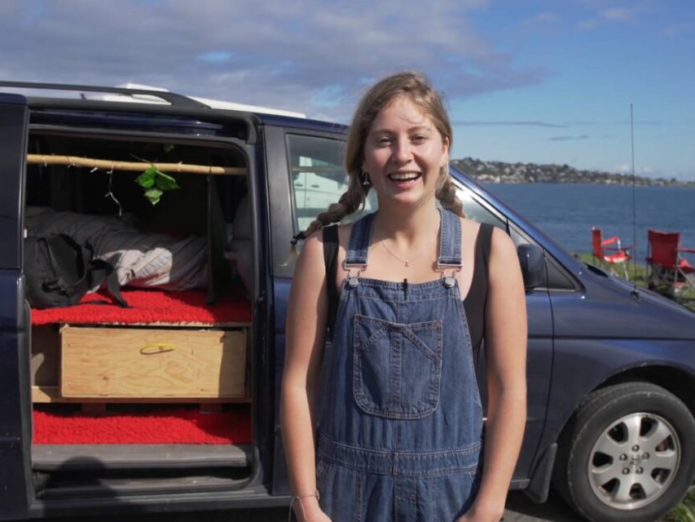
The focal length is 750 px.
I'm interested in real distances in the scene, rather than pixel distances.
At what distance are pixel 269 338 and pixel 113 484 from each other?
0.94 m

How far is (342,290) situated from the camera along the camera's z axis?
1.70 metres

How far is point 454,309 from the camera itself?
5.47ft

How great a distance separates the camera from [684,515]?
385 cm

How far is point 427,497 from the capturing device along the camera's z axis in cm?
167

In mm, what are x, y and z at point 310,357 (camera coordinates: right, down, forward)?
(-86, 227, 1768)

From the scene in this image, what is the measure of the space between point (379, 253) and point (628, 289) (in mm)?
2339

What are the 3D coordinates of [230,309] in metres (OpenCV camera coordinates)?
(-0.61, 0.25, 3.93)

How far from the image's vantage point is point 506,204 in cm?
356

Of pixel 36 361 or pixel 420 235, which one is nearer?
pixel 420 235

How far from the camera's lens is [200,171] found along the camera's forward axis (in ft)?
12.1

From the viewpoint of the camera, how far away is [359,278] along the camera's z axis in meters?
1.70

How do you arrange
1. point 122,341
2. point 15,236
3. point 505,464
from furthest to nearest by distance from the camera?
point 122,341, point 15,236, point 505,464

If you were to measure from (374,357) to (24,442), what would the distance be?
1.96 meters

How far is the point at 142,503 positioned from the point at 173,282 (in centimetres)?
145

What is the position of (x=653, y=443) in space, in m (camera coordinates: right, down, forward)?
(1.48, 0.88, 3.68)

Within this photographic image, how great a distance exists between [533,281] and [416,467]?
167 centimetres

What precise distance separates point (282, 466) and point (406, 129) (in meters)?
1.97

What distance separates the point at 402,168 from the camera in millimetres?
1682

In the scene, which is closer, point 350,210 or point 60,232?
point 350,210

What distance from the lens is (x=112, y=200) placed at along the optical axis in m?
5.08

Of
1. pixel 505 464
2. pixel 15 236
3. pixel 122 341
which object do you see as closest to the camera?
pixel 505 464

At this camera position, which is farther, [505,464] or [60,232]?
[60,232]
